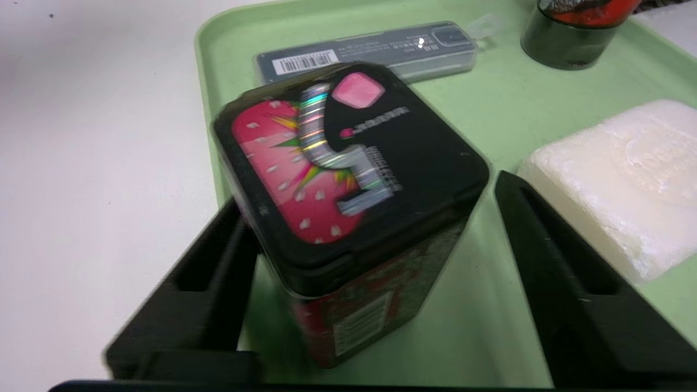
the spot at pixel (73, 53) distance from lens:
8 inches
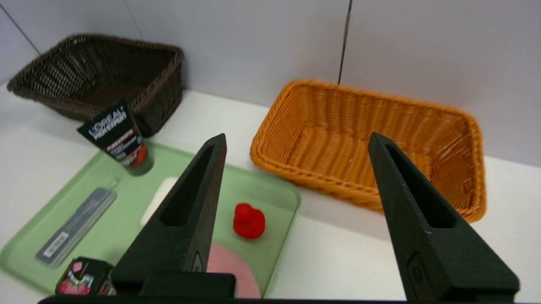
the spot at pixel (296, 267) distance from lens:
14 inches
